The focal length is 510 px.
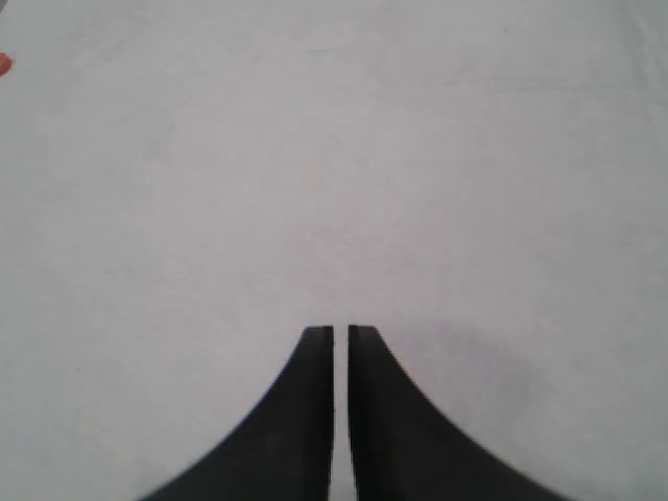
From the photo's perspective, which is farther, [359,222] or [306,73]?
[306,73]

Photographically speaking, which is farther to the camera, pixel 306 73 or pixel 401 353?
pixel 306 73

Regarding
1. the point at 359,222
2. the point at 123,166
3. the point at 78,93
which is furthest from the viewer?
the point at 78,93

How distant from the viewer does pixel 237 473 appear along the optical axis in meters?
0.064

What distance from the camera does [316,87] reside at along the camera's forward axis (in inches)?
12.83

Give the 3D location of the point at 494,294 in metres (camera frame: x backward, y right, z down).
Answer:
(-0.224, 0.069, 0.029)

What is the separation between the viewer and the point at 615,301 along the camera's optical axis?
21.9 centimetres

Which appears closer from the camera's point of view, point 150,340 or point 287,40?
point 150,340

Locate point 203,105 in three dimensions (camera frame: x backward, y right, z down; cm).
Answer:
(-32.1, -8.2, -7.6)

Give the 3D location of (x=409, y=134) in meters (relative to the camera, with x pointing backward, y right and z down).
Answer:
(-0.292, 0.042, -0.053)

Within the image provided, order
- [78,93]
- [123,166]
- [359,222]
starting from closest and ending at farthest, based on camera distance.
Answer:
[359,222]
[123,166]
[78,93]

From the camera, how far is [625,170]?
256 millimetres

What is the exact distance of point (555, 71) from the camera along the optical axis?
0.979ft

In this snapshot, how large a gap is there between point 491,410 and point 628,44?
0.790 feet

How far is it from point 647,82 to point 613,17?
61mm

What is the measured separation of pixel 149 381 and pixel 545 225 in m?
0.189

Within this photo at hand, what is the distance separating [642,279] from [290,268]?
154 mm

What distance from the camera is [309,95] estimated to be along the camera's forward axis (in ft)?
1.056

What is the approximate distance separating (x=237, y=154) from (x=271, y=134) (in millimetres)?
25

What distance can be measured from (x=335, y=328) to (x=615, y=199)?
0.146 metres

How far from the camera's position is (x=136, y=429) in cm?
20.5

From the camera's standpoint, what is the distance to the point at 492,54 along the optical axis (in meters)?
0.312

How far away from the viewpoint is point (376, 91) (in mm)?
314
